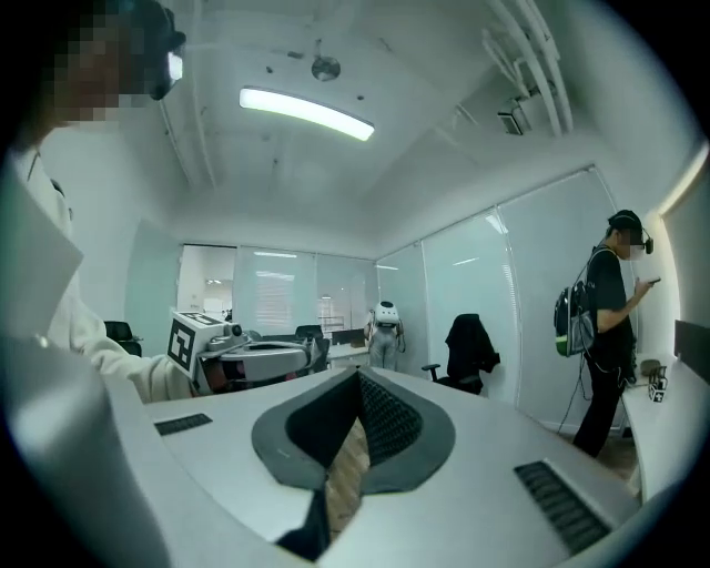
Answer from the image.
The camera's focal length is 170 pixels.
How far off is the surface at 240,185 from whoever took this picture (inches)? I'd estimate 88.6 inches.
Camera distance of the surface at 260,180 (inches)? Its depth is about 89.1 inches.
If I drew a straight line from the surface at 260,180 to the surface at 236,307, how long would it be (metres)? They're about 2.078 metres apart.
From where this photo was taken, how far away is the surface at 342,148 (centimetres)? It's 198.3 centimetres away.
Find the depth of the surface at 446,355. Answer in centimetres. About 187.9 centimetres from the camera.
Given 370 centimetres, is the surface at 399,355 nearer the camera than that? yep
